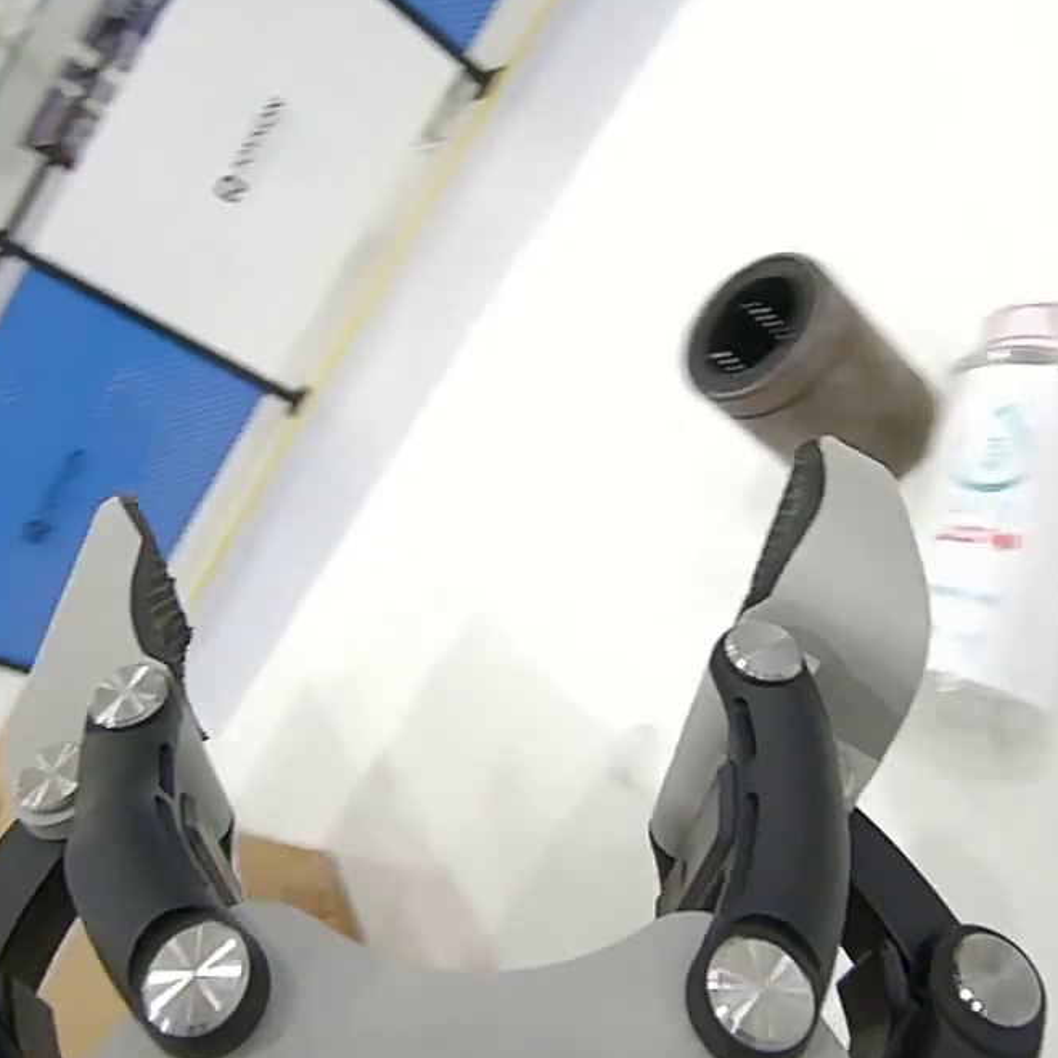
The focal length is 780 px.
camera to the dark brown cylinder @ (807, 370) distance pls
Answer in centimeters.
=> It's roughly 21.8 centimeters from the lens.
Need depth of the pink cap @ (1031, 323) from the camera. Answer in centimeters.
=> Approximately 19.7 centimeters.
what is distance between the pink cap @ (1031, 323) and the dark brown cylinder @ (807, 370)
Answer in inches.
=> About 2.3 inches apart.
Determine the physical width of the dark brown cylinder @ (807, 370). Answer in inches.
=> About 1.9 inches.
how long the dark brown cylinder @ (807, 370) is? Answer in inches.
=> Around 3.4 inches, longest side.
